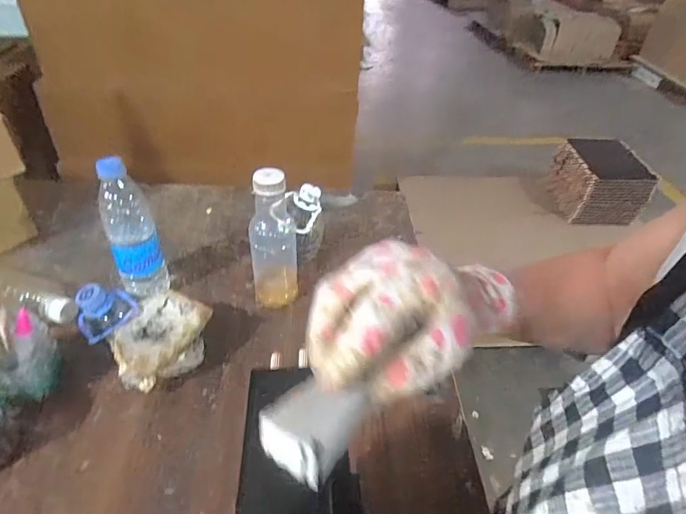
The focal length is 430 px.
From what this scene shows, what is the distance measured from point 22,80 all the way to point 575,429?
1.837 metres

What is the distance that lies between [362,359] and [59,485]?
16.33 inches

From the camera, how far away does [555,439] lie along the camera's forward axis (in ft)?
0.876

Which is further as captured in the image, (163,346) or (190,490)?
(163,346)

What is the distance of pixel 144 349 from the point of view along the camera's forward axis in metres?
0.496

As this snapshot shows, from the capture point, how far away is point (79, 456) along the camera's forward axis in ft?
1.516

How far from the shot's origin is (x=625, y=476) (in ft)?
0.650

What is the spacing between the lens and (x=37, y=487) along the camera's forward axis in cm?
43.3

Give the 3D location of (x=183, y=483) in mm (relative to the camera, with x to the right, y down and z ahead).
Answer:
(-167, 237, 452)

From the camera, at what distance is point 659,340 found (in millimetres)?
208

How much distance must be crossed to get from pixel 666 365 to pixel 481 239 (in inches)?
72.04

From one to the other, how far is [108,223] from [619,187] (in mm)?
1871

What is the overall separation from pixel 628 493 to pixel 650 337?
0.073 meters

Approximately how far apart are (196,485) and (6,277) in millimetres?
410

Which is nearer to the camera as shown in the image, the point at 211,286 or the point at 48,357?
the point at 48,357

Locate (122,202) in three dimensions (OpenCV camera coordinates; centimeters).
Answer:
(-29.0, -7.1, 56.7)

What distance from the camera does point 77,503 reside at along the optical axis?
42.9 centimetres

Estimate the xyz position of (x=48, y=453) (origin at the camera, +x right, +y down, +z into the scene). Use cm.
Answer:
(-31.4, 21.0, 46.0)

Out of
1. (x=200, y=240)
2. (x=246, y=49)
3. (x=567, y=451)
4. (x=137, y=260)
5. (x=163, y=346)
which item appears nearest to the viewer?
(x=567, y=451)

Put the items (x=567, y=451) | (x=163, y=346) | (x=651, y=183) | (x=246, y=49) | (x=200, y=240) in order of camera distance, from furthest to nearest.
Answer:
(x=651, y=183), (x=246, y=49), (x=200, y=240), (x=163, y=346), (x=567, y=451)

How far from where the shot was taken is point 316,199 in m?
0.658

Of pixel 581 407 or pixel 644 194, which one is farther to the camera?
pixel 644 194

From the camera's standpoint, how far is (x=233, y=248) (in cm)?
75.1
